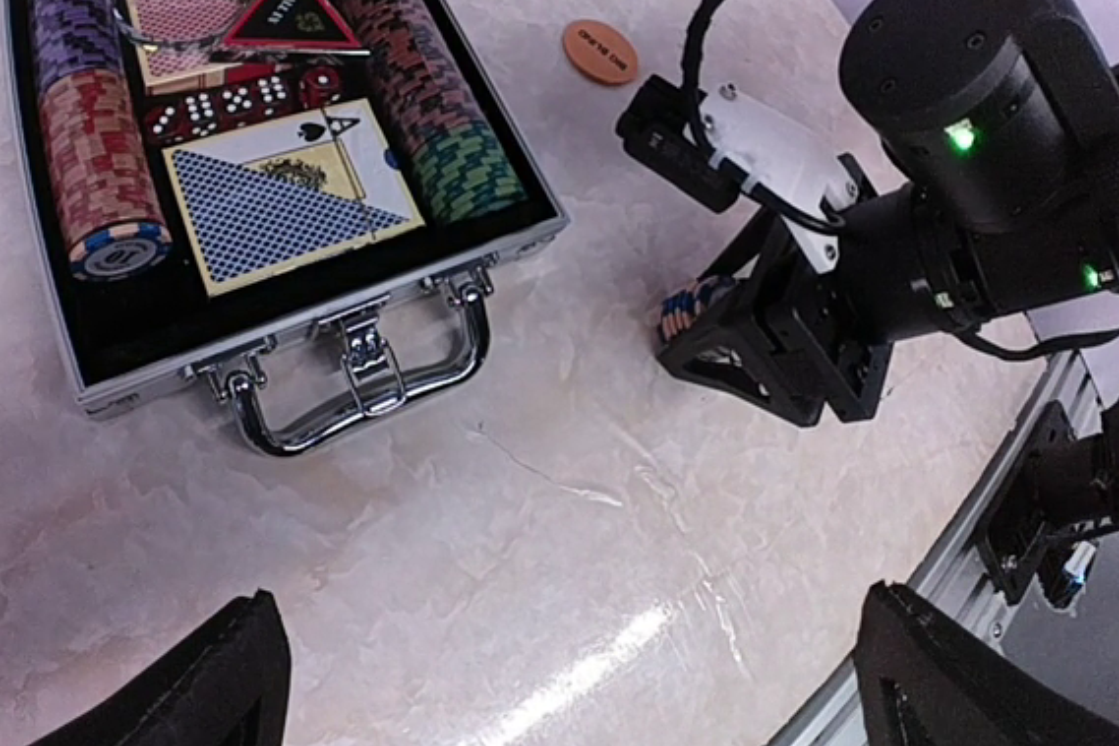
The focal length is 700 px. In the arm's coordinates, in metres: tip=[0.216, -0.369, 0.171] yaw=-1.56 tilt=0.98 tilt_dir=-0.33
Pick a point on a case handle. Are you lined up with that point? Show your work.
Case handle: pixel (382, 386)
Going straight down, the gripper lands at: (367, 614)
Gap right in the image ≈ -0.001 m
Gap up in the image ≈ 0.083 m
Image right, in the arm's axes = (cos(yaw), sin(yaw)) = (cos(-1.56), sin(-1.56)) = (0.011, -1.000)
Image up, in the arm's axes = (-sin(yaw), cos(yaw)) = (1.000, 0.011)
Move = gap right × image right + gap up × image up = -0.001 × (0.011, -1.000) + 0.083 × (1.000, 0.011) = (0.083, 0.002) m
Goal = tip + move = (0.216, -0.369) + (0.083, 0.002) = (0.299, -0.367) m
Length of the move = √(0.083² + 0.002²) = 0.083 m
Lined up (within 0.02 m)? 0.083 ≥ 0.02, so no
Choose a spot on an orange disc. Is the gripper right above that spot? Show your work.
Orange disc: pixel (600, 52)
Going straight down, the gripper lands at: (367, 614)
Gap right in the image ≈ 0.104 m
Gap up in the image ≈ 0.302 m
Image right, in the arm's axes = (cos(yaw), sin(yaw)) = (cos(-1.56), sin(-1.56)) = (0.011, -1.000)
Image up, in the arm's axes = (-sin(yaw), cos(yaw)) = (1.000, 0.011)
Move = gap right × image right + gap up × image up = 0.104 × (0.011, -1.000) + 0.302 × (1.000, 0.011) = (0.303, -0.101) m
Goal = tip + move = (0.216, -0.369) + (0.303, -0.101) = (0.519, -0.470) m
Length of the move = √(0.303² + (-0.101)²) = 0.319 m
Lined up (within 0.02 m)? 0.319 ≥ 0.02, so no
